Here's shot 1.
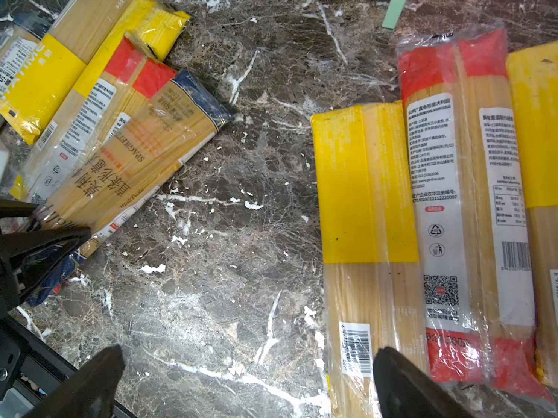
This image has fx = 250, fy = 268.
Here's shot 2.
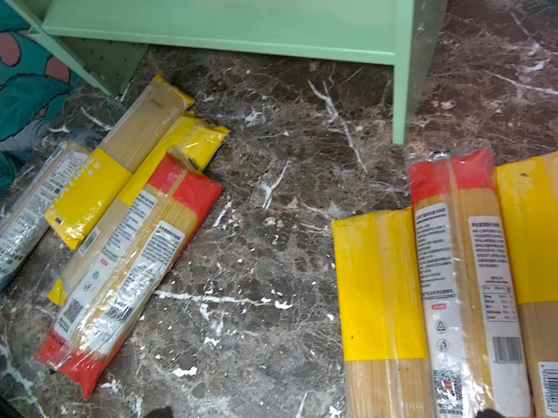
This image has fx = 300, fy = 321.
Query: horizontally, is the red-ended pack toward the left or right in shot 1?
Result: Right.
